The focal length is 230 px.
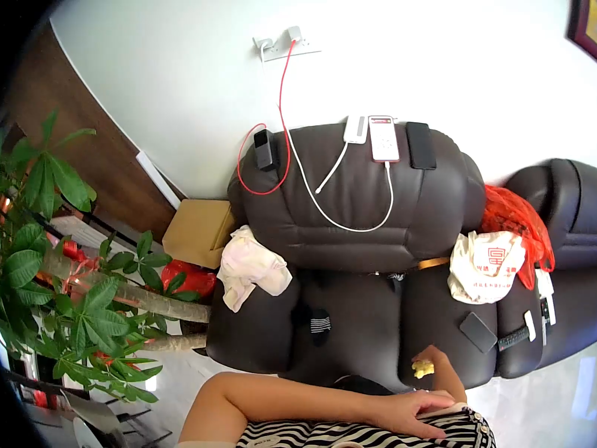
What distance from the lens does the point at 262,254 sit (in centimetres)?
86.5

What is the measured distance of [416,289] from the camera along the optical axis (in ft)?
2.702

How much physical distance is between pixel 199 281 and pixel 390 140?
3.750 feet

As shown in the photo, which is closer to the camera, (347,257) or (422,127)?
(422,127)

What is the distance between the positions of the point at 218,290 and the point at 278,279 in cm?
26.1

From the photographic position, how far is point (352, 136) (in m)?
0.609

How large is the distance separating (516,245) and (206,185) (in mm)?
1650

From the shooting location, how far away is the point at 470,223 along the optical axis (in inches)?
24.65

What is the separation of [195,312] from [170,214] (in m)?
0.556

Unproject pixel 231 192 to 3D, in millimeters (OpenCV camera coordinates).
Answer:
(-274, -128, 898)

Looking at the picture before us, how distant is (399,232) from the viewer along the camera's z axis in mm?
719

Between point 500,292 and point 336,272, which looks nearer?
point 500,292

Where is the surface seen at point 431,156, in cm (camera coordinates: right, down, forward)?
(37.1, -19.9, 55.5)

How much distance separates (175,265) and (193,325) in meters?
0.370

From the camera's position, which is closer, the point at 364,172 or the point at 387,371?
the point at 364,172

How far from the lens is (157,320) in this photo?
77.9 centimetres

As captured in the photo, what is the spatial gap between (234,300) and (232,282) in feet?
0.234

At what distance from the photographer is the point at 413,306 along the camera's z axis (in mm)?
785

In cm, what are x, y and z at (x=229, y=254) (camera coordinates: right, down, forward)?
(-26.9, 11.5, 86.1)

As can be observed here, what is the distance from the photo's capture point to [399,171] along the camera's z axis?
0.596m

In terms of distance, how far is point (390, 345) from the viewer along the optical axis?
0.777m
